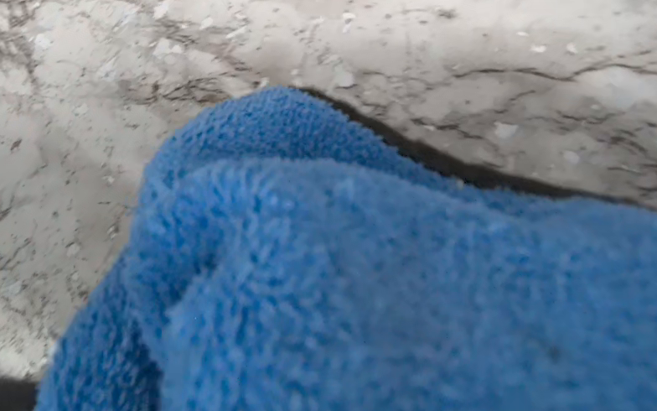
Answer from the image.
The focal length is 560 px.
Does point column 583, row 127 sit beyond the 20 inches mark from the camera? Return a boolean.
False
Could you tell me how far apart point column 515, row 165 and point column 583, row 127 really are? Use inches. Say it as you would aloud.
One inch.
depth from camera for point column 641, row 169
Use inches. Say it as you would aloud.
Eight inches.
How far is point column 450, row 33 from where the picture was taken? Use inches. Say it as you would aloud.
Nine inches.
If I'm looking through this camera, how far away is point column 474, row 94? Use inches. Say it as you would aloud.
Eight inches.
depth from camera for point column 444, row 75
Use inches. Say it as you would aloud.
Nine inches.
